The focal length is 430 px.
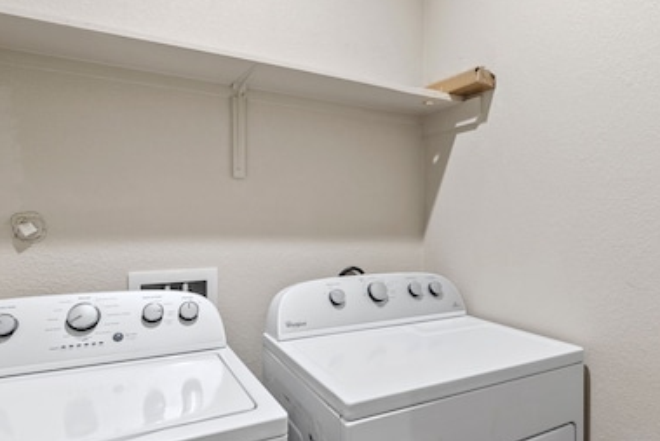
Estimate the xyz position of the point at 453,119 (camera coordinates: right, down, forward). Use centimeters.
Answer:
(48, -38, 156)

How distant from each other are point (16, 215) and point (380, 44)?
1.28 meters

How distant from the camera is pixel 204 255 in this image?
1423 mm

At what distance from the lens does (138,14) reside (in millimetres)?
1354

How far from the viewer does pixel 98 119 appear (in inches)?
52.3

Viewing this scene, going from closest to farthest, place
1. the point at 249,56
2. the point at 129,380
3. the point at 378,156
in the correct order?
1. the point at 129,380
2. the point at 249,56
3. the point at 378,156

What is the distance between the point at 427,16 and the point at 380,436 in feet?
5.27

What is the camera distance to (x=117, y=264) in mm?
1334

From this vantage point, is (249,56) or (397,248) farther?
(397,248)

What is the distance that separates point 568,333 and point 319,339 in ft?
2.26

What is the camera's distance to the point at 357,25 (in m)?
1.65

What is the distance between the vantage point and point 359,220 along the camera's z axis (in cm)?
165

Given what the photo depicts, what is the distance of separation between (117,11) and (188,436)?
118 centimetres

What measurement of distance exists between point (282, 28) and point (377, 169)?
1.95 ft

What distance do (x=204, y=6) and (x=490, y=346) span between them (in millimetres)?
1325

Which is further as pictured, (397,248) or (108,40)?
(397,248)

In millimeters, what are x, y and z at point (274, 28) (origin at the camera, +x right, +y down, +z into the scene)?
(-169, -649, 1514)

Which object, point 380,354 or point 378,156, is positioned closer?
point 380,354

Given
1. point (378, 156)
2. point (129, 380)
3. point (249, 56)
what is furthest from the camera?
point (378, 156)

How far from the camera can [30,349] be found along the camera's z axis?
41.8 inches

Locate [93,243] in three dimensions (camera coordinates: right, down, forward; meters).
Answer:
(-0.63, 0.06, 1.32)

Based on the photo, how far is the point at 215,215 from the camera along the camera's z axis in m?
1.44

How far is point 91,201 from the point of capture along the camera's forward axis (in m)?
1.32
